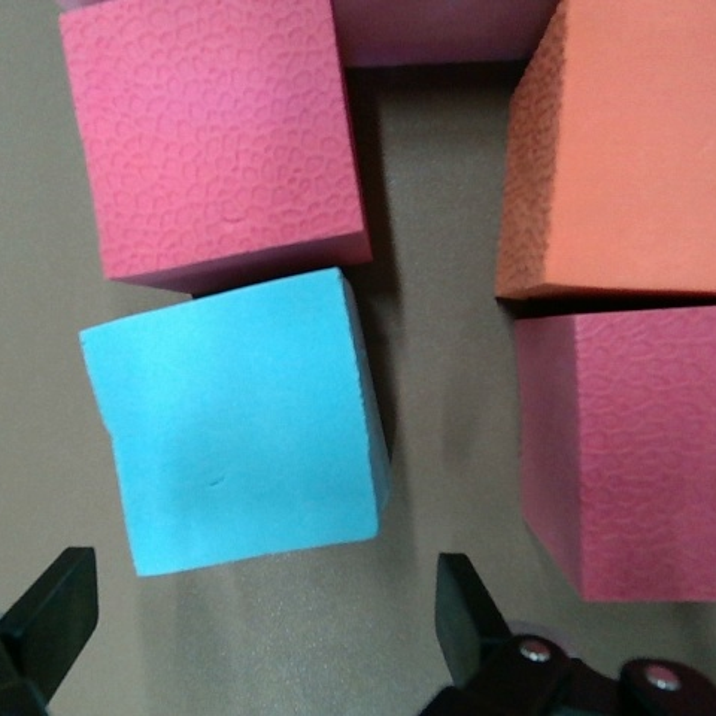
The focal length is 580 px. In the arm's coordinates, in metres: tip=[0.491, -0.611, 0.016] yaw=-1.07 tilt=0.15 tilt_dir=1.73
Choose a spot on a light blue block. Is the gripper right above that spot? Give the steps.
Light blue block: at (237, 402)
Where the gripper would land: (284, 549)
Gap right in the picture ≈ 0.001 m
Gap up in the picture ≈ 0.055 m
Picture right, in the arm's axes = (cos(yaw), sin(yaw)) = (cos(-1.07), sin(-1.07)) = (0.480, -0.877)
Picture up, in the arm's axes = (-sin(yaw), cos(yaw)) = (0.877, 0.480)
Move = gap right × picture right + gap up × picture up = 0.001 × (0.480, -0.877) + 0.055 × (0.877, 0.480) = (0.049, 0.026) m
Target = tip + move = (0.491, -0.611) + (0.049, 0.026) = (0.540, -0.585) m
Length of the move = √(0.049² + 0.026²) = 0.055 m
Lined up (within 0.02 m)? 0.055 ≥ 0.02, so no
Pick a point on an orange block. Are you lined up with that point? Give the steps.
Orange block: at (643, 167)
Where the gripper would land: (284, 549)
Gap right in the picture ≈ 0.084 m
Gap up in the picture ≈ 0.102 m
Picture right, in the arm's axes = (cos(yaw), sin(yaw)) = (cos(-1.07), sin(-1.07)) = (0.480, -0.877)
Picture up, in the arm's axes = (-sin(yaw), cos(yaw)) = (0.877, 0.480)
Move = gap right × picture right + gap up × picture up = 0.084 × (0.480, -0.877) + 0.102 × (0.877, 0.480) = (0.130, -0.025) m
Target = tip + move = (0.491, -0.611) + (0.130, -0.025) = (0.621, -0.636) m
Length of the move = √(0.130² + (-0.025)²) = 0.132 m
Lined up (within 0.02 m)? 0.132 ≥ 0.02, so no
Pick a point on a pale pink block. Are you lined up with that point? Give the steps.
Pale pink block: at (649, 406)
Where the gripper would land: (284, 549)
Gap right in the picture ≈ 0.087 m
Gap up in the picture ≈ 0.054 m
Picture right, in the arm's axes = (cos(yaw), sin(yaw)) = (cos(-1.07), sin(-1.07)) = (0.480, -0.877)
Picture up, in the arm's axes = (-sin(yaw), cos(yaw)) = (0.877, 0.480)
Move = gap right × picture right + gap up × picture up = 0.087 × (0.480, -0.877) + 0.054 × (0.877, 0.480) = (0.089, -0.050) m
Target = tip + move = (0.491, -0.611) + (0.089, -0.050) = (0.580, -0.661) m
Length of the move = √(0.089² + (-0.050)²) = 0.102 m
Lined up (within 0.02 m)? 0.102 ≥ 0.02, so no
